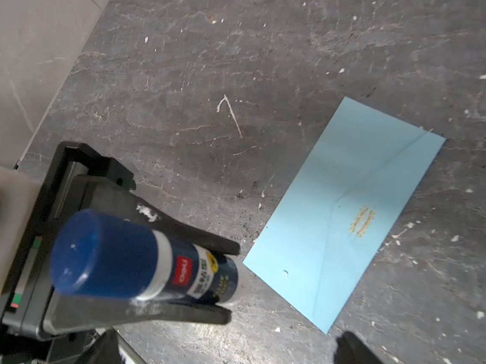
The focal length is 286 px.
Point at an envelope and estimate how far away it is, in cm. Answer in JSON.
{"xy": [347, 212], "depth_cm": 30.5}
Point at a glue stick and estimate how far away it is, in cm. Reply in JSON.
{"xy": [143, 261], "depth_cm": 9.6}
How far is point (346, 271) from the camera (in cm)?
29.2
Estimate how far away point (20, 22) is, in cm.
53.9
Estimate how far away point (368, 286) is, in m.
0.28
